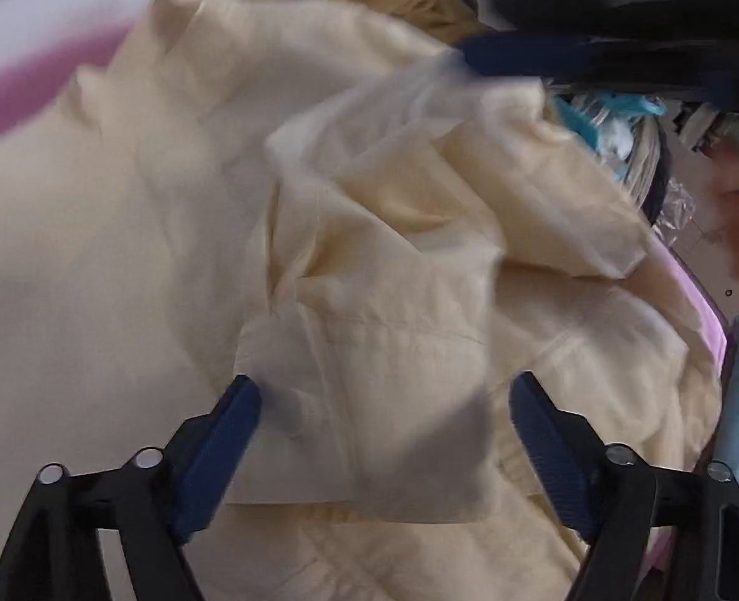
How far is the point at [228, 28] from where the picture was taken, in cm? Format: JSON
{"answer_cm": 22}

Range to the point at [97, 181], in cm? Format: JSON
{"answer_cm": 18}

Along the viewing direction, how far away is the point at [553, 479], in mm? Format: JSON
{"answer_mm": 76}

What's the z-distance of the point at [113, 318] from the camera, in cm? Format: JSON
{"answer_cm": 14}

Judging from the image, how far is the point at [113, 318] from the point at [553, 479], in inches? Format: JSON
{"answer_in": 7}

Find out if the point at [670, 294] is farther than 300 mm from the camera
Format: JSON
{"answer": false}

